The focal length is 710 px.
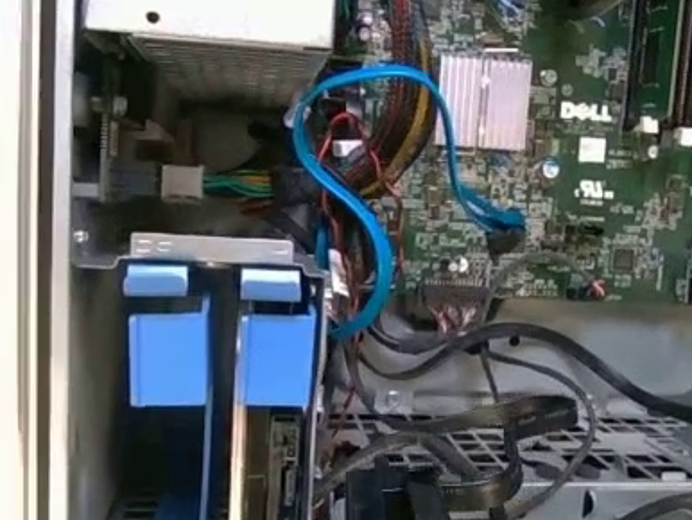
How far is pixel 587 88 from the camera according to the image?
0.347 m

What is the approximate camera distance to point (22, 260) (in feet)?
1.093

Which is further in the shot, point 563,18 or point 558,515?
point 563,18

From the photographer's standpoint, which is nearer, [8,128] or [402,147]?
[402,147]

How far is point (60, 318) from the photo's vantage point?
17.8 cm

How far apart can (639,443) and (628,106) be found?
161 mm

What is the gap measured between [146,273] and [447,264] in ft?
0.608

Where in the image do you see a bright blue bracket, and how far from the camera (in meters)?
(275,350), 0.198 meters

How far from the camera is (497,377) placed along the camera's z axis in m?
0.369

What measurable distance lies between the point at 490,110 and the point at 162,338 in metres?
0.203

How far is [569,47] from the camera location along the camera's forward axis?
343 millimetres

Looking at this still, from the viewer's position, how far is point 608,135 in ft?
1.153

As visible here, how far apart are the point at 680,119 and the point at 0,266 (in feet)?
1.079

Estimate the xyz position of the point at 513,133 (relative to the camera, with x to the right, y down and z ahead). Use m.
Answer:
(0.079, -0.059, 0.337)

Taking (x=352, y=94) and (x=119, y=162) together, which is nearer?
(x=119, y=162)

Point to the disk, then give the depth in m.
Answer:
(278, 459), 0.207 m

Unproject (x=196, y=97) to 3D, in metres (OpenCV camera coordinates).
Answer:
(-0.062, -0.068, 0.297)

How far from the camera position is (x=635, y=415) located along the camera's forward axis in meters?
0.371

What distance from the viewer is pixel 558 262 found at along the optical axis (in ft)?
1.163
